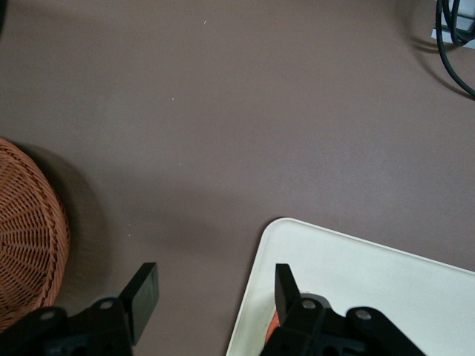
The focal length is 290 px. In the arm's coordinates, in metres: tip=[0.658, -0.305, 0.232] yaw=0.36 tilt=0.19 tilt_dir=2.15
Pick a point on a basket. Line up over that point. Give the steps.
Basket: pixel (26, 237)
Where the gripper would land: (236, 223)
Gap right in the picture ≈ -0.283 m
Gap up in the picture ≈ -0.015 m
Picture right, in the arm's axes = (cos(yaw), sin(yaw)) = (cos(0.36), sin(0.36)) = (0.936, 0.352)
Picture up, in the arm's axes = (-sin(yaw), cos(yaw)) = (-0.352, 0.936)
Move = gap right × picture right + gap up × picture up = -0.283 × (0.936, 0.352) + (-0.015) × (-0.352, 0.936) = (-0.260, -0.114) m
New position = tip + move = (0.658, -0.305) + (-0.260, -0.114) = (0.398, -0.419) m
Distance to move = √((-0.260)² + (-0.114)²) = 0.284 m
Lined up already (within 0.02 m)? 0.284 ≥ 0.02, so no
